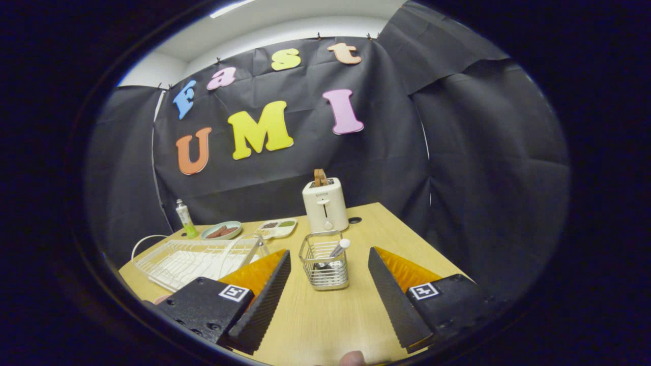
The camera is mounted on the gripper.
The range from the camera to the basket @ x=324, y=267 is 10.2 in.
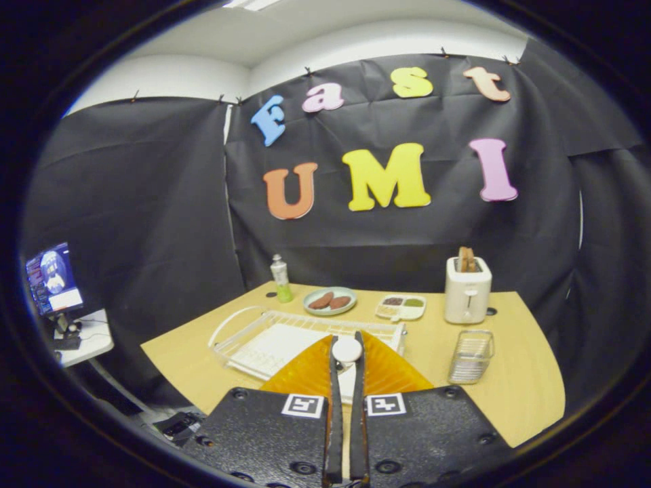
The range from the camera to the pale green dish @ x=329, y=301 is 30.8 in.
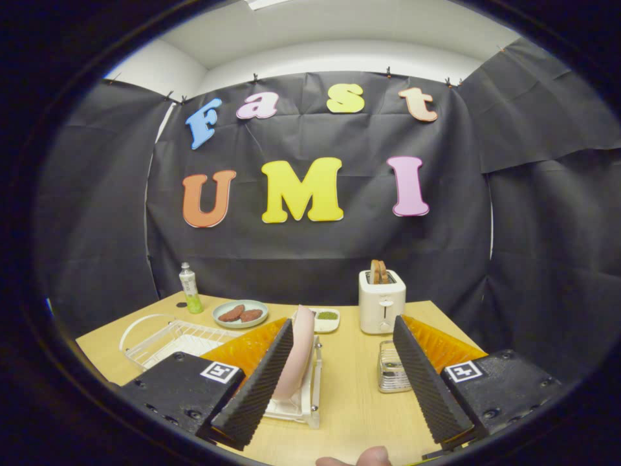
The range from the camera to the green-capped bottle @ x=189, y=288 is 25.3 in.
